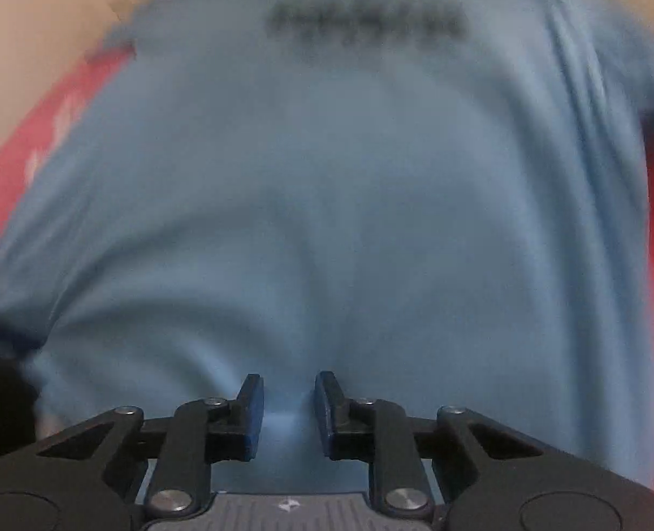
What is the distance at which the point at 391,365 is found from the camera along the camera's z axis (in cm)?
15.3

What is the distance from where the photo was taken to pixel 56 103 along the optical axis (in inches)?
14.63

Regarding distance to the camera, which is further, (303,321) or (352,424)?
(303,321)

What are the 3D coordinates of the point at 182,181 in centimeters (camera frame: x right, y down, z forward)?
(-8.7, -5.2, 23.0)

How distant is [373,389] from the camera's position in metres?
0.151

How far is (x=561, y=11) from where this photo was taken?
0.257m

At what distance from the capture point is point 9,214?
0.284m

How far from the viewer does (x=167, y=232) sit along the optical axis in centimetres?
21.4

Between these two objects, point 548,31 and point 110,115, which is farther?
point 110,115

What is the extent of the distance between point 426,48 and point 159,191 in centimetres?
20.3

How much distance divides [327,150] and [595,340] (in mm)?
160

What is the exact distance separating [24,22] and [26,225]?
42.22 inches

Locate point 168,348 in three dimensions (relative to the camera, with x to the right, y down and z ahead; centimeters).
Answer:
(-7.6, 4.0, 18.2)

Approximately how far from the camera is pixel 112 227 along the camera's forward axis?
9.07 inches

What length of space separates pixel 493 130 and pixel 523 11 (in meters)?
0.182

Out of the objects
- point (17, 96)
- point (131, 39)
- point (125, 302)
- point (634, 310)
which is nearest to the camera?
point (634, 310)

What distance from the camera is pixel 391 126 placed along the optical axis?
0.209 metres

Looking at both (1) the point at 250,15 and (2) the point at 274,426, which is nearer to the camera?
(2) the point at 274,426

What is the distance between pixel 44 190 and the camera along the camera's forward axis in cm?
28.1

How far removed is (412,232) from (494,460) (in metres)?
0.124

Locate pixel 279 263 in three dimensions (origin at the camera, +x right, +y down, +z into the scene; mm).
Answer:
(-22, -1, 187)

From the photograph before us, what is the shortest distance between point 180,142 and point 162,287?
11.0cm

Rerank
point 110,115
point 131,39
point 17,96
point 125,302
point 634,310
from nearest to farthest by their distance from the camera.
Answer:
point 634,310 → point 125,302 → point 110,115 → point 131,39 → point 17,96
